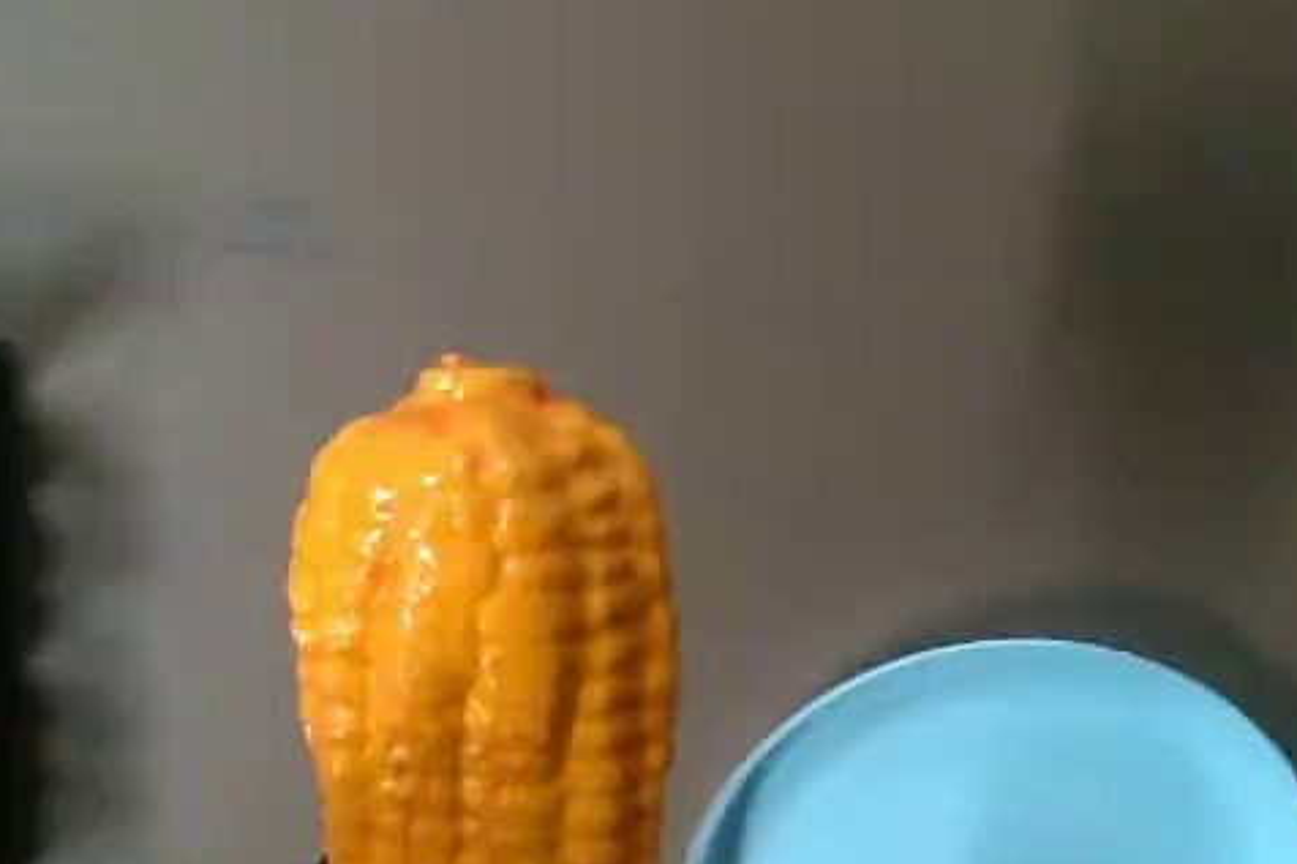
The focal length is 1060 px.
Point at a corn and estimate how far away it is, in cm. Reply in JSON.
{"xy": [480, 587], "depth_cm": 10.0}
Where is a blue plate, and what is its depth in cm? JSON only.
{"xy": [1055, 810], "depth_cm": 30.7}
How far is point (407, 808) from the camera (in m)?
0.106
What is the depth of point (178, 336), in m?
0.301
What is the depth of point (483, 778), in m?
0.103
